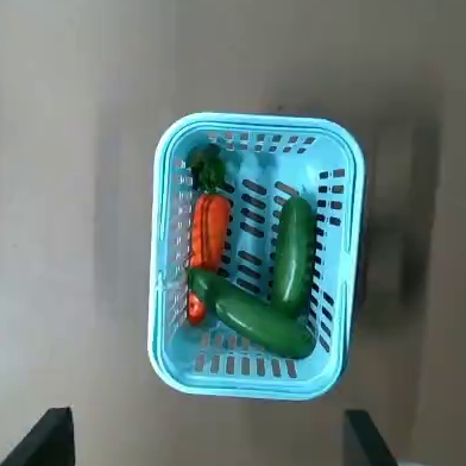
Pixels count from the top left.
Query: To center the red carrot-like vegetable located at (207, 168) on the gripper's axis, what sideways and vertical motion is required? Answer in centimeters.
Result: Go 2.8 cm left and 10.9 cm up.
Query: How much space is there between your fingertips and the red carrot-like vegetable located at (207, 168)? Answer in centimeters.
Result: Distance is 42.8 cm.
